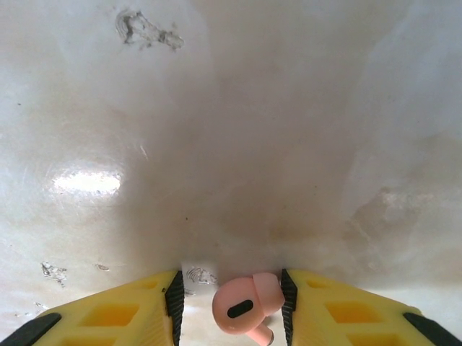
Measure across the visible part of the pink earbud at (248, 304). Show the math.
Actual span ≈ 1.9 cm
Edge pixels: (215, 295), (274, 312)
Span in the image = √((274 − 215)² + (312 − 295)²) = 61 px
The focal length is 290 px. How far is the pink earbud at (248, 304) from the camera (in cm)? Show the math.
Depth = focal length × actual span ÷ span in the image = 290 × 1.9 ÷ 61 = 9.0 cm
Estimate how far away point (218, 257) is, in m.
0.09
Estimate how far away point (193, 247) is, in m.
0.09
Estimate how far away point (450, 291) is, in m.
0.09
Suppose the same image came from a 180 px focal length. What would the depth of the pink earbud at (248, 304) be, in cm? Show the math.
Depth = focal length × actual span ÷ span in the image = 180 × 1.9 ÷ 61 = 5.6 cm
